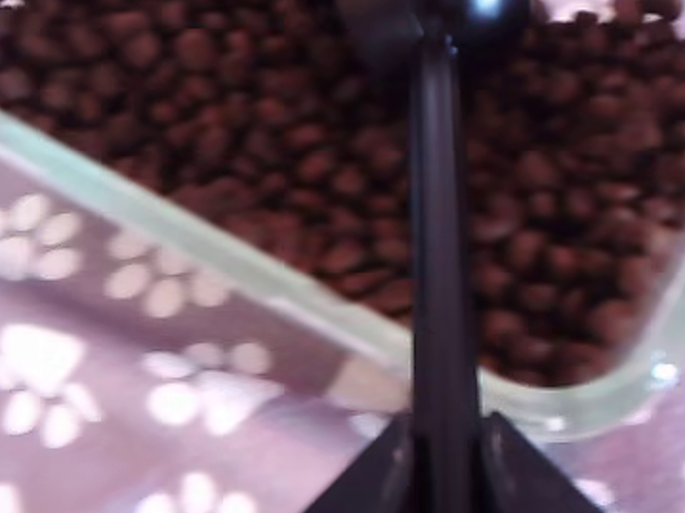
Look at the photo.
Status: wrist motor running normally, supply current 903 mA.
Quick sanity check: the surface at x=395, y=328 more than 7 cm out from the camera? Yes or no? yes
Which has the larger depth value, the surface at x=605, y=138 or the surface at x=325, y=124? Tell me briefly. The surface at x=325, y=124 is more distant.
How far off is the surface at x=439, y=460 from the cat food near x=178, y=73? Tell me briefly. Close to 12.4 cm.
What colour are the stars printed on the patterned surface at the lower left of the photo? They are white paw prints, not stars.
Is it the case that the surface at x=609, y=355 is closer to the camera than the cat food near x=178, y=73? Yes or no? yes
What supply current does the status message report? 903 mA
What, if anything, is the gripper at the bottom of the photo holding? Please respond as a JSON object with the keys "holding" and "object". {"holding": true, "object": "long black handle"}
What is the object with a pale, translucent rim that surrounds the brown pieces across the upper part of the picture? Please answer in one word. Container
